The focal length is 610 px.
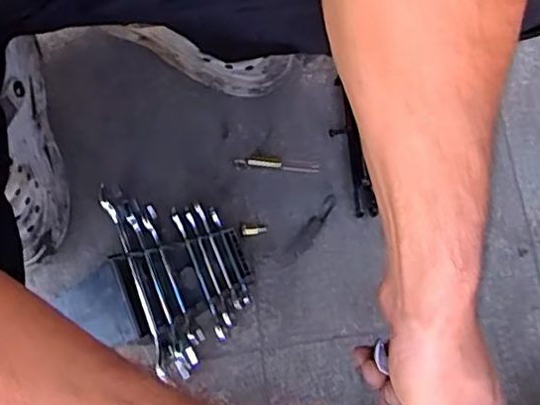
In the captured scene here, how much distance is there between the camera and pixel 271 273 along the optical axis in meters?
0.66

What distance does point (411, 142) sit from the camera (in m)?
0.31

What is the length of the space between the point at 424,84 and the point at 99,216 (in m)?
0.47

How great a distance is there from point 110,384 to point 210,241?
0.35 m

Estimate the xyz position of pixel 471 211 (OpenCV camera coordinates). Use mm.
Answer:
(106, 5, 321)

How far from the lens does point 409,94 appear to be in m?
0.30

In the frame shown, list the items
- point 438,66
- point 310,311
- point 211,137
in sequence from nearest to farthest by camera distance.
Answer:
point 438,66 → point 310,311 → point 211,137

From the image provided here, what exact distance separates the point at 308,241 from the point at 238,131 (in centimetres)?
15.0

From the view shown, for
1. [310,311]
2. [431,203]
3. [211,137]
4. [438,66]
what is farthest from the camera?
[211,137]

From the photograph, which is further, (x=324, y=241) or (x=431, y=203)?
(x=324, y=241)

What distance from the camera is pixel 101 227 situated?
67.5 cm

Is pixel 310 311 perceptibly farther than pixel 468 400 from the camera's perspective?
Yes

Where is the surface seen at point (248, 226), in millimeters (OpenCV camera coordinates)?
(-23, 26, 669)

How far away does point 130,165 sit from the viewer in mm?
695

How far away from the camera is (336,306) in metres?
0.65

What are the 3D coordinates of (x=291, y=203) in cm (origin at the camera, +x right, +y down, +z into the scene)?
(2.3, 0.2, 67.3)

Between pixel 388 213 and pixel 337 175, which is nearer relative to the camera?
pixel 388 213

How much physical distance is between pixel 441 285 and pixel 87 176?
46.4 cm

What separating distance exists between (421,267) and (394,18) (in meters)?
0.14

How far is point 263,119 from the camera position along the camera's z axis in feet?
2.30

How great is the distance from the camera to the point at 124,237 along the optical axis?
638 mm

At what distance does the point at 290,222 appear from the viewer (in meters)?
0.67

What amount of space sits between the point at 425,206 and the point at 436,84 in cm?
6.7
